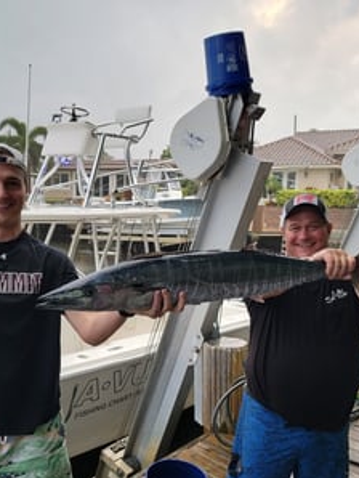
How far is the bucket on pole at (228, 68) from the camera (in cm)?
238.1
